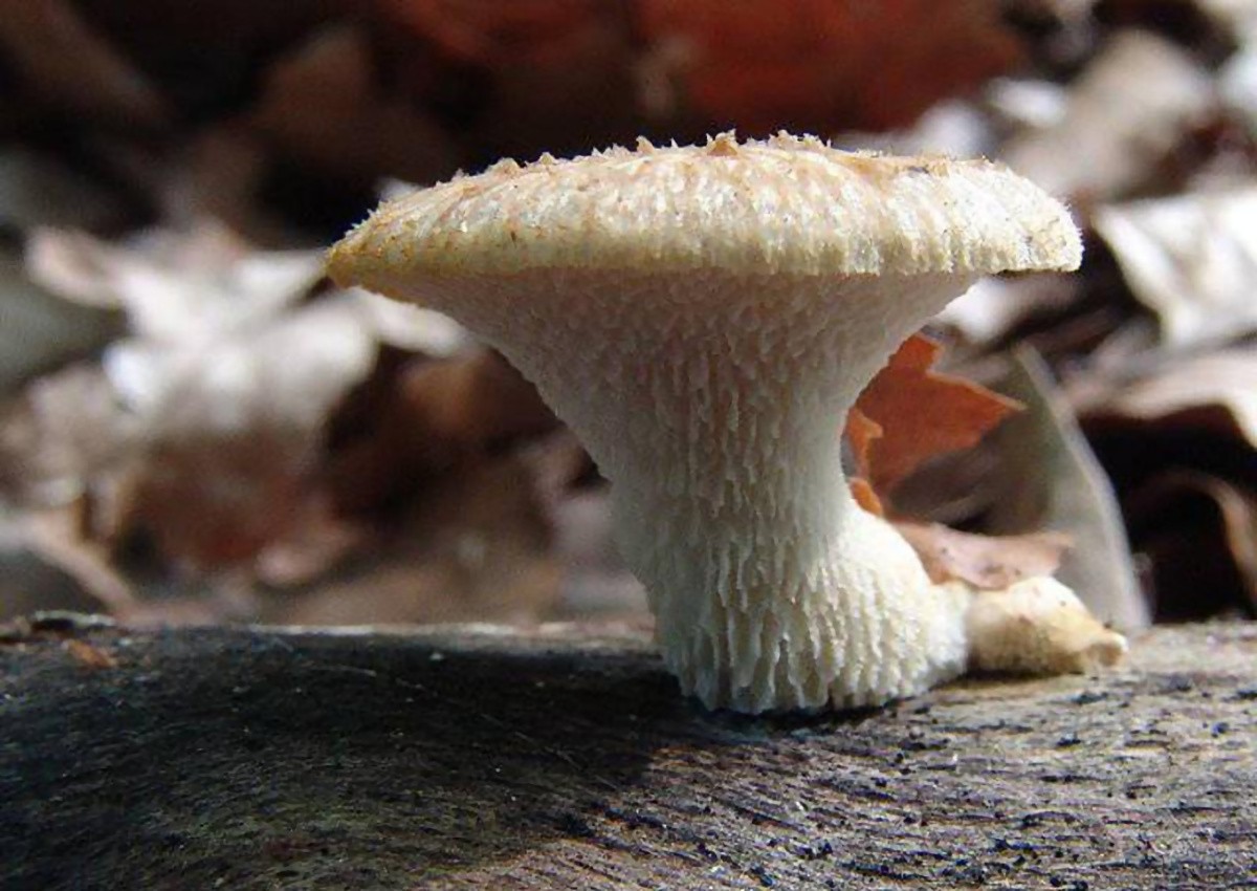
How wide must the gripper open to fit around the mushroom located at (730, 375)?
Around 3.4 centimeters

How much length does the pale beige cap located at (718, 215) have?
Around 3.5 centimeters

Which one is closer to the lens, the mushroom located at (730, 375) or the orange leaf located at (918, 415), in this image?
The mushroom

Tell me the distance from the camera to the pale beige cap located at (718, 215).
Around 9.1 centimeters

